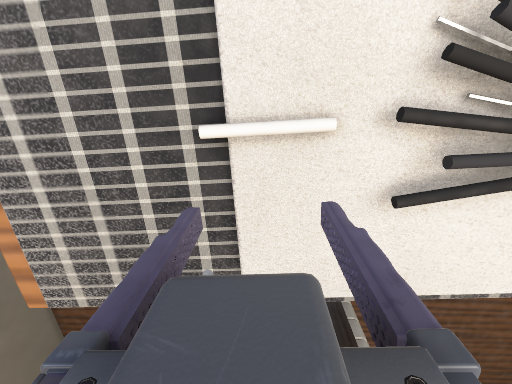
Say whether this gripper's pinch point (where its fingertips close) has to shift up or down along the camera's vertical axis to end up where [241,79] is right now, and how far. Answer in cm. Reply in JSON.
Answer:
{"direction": "up", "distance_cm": 14.6}

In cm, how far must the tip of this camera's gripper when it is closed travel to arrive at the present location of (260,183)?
16.0

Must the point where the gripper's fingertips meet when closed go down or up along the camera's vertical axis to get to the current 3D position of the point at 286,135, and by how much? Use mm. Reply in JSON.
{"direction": "up", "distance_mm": 86}

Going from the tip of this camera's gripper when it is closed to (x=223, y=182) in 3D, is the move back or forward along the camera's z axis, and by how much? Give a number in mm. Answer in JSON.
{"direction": "forward", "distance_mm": 174}

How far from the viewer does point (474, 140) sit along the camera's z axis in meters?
0.298

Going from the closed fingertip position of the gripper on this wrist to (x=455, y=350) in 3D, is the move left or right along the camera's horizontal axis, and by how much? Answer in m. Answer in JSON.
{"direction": "right", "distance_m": 0.048}

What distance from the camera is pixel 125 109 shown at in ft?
1.023

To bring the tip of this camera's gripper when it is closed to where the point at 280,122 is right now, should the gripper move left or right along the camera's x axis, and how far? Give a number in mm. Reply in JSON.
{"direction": "right", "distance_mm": 25}

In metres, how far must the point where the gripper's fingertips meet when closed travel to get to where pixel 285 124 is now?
0.153

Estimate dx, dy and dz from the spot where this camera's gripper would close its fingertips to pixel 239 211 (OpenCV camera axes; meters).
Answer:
(-0.026, 0.011, 0.173)

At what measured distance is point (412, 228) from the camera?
13.43 inches

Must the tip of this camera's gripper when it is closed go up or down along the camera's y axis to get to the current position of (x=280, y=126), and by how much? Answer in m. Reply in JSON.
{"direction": "up", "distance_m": 0.092}

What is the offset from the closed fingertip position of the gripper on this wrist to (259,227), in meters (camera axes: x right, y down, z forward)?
(0.002, 0.034, 0.181)

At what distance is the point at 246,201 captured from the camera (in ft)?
1.100

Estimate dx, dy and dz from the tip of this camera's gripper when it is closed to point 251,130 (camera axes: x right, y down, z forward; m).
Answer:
(-0.008, -0.088, 0.119)

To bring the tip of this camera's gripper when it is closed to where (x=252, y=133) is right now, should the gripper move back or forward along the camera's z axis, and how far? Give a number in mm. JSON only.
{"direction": "forward", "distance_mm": 121}

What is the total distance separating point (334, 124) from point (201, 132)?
15.4 centimetres

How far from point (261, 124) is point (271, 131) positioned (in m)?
0.014

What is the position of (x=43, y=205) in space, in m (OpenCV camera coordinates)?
(-0.314, 0.020, 0.363)
